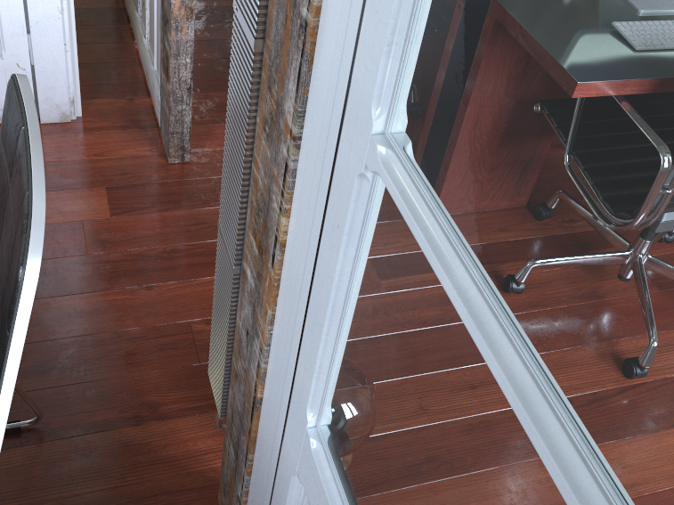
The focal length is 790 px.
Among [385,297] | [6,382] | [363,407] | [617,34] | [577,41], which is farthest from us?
[6,382]

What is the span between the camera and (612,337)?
44cm

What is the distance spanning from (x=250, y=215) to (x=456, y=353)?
1.86 ft

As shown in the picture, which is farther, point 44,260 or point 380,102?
point 44,260

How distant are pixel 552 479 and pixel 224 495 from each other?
3.93 feet

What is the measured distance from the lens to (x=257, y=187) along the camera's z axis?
1.07 meters

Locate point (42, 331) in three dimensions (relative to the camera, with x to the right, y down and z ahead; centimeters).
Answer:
(-73, 20, 195)

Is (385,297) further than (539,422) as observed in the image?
Yes

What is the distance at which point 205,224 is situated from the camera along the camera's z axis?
2318 mm

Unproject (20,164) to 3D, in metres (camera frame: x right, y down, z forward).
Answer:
(-0.42, -0.12, 1.02)

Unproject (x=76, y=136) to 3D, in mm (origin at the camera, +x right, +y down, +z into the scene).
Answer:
(-847, -376, 2526)

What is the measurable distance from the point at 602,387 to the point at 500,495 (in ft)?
0.54

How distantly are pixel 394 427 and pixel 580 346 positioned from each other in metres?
0.32

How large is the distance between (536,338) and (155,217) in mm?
1917

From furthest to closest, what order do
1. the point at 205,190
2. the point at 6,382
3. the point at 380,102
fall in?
the point at 205,190
the point at 6,382
the point at 380,102

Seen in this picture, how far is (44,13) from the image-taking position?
2.29 meters

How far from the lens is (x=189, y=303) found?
2.09m

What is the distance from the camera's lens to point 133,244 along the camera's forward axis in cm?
221

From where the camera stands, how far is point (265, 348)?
114cm

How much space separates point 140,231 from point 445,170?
5.83 ft

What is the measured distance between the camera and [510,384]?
525 millimetres

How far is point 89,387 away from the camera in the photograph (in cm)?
185

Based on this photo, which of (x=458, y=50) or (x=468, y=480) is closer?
(x=458, y=50)
